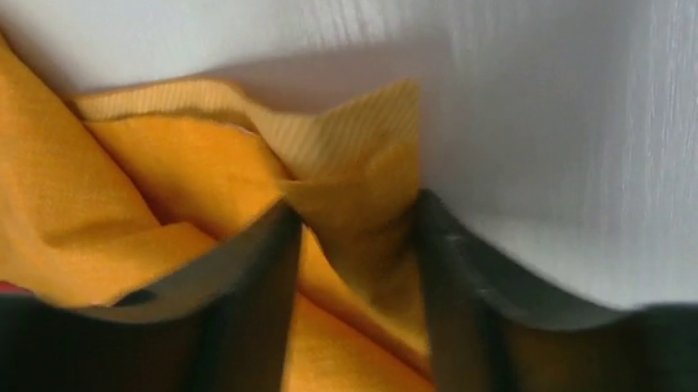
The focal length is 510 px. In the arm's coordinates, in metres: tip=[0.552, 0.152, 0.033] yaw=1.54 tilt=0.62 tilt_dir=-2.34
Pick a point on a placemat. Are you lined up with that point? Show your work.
Placemat: pixel (150, 186)
Where the gripper would land if lowered vertically: (357, 194)
Error right in the picture ≈ -0.100 m
Error up in the picture ≈ -0.033 m
Picture right, in the arm's axes = (cos(yaw), sin(yaw)) = (cos(1.54), sin(1.54)) = (0.031, 1.000)
Picture up, in the arm's axes = (-sin(yaw), cos(yaw)) = (-1.000, 0.031)
Move = error right × picture right + error up × picture up = -0.100 × (0.031, 1.000) + (-0.033) × (-1.000, 0.031) = (0.030, -0.101) m
Goal = tip + move = (0.552, 0.152) + (0.030, -0.101) = (0.582, 0.051) m
Distance to move = √(0.030² + (-0.101)²) = 0.105 m
Lined up (within 0.02 m)? 0.105 ≥ 0.02, so no
